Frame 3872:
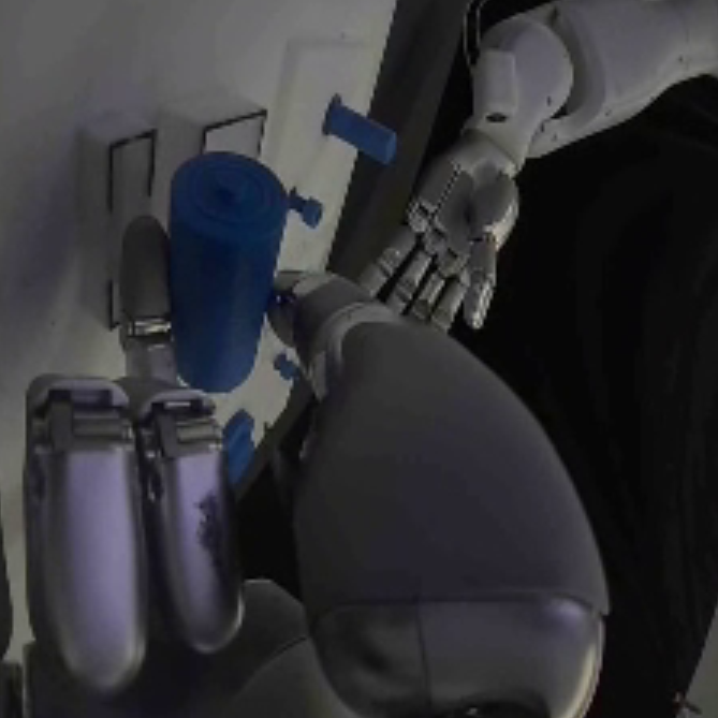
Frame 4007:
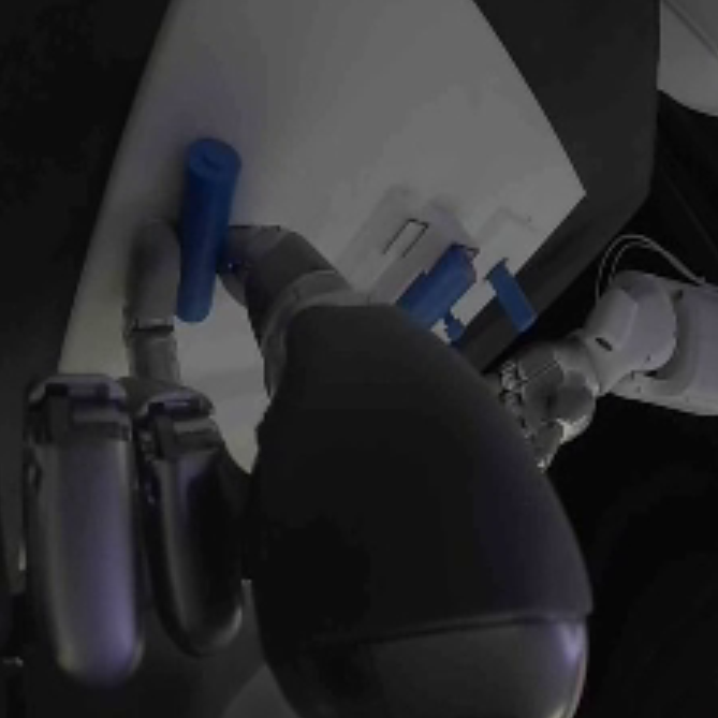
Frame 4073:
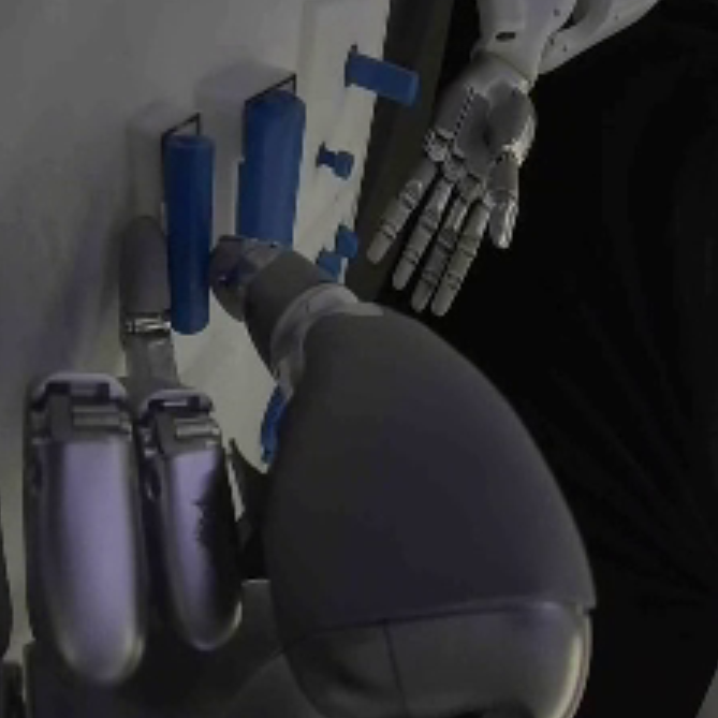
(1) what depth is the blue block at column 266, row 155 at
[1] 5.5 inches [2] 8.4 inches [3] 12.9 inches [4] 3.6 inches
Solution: [1]
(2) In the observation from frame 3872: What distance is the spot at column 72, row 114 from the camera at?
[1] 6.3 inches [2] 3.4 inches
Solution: [2]
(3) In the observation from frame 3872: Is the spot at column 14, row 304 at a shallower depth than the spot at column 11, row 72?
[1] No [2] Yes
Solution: [1]
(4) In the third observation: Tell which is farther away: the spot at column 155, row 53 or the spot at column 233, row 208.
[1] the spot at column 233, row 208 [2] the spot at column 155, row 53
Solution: [1]
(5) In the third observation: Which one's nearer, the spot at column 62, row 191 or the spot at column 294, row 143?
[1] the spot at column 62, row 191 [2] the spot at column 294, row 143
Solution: [1]
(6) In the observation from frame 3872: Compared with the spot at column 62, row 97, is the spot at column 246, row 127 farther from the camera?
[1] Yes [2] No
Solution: [1]
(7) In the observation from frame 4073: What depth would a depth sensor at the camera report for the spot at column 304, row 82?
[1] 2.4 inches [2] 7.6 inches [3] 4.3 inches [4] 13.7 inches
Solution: [2]
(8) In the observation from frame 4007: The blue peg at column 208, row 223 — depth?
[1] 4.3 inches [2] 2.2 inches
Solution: [1]
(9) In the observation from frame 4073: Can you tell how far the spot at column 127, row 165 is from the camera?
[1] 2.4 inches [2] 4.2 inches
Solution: [2]
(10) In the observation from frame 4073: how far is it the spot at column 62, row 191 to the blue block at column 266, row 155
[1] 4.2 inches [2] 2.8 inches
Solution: [2]
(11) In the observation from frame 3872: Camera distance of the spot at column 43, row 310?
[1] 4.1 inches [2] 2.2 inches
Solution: [1]
